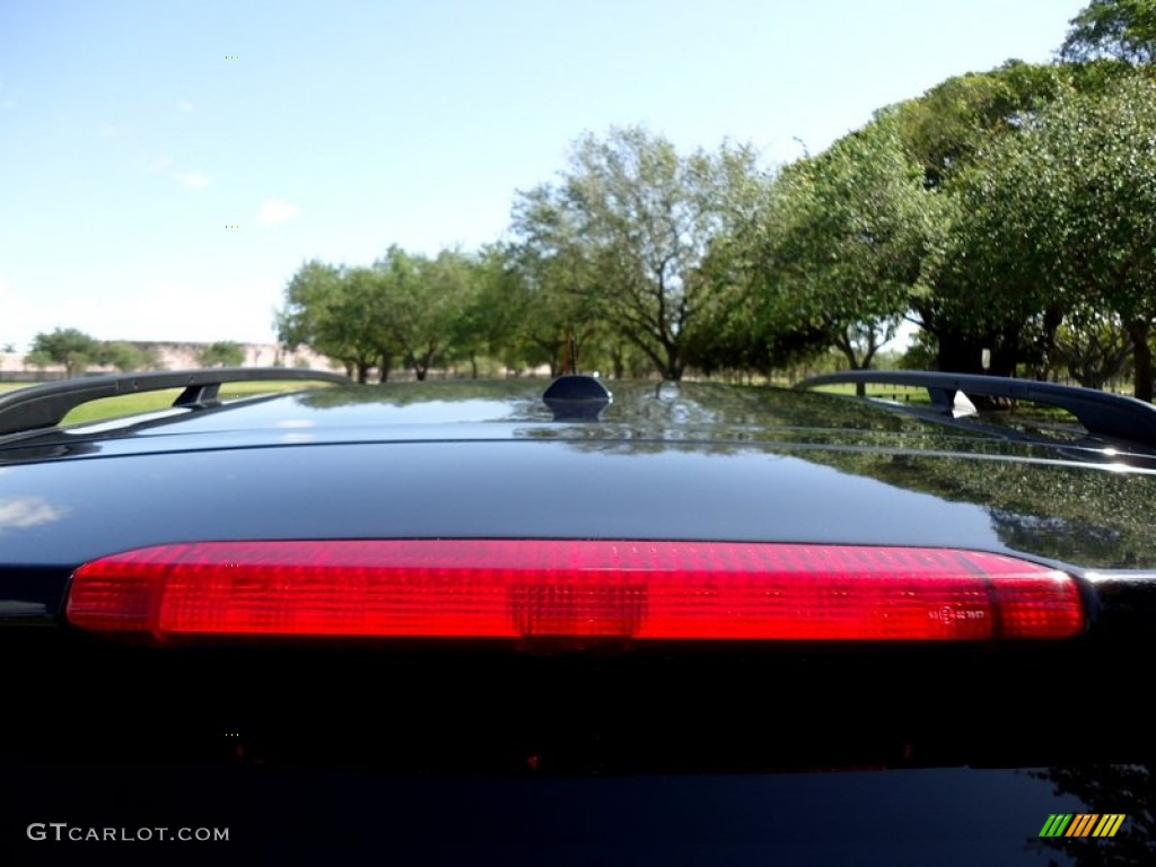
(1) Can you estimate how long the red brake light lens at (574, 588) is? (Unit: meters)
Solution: ~0.375 m.
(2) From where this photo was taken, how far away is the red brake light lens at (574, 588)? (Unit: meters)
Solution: ~0.482 m.
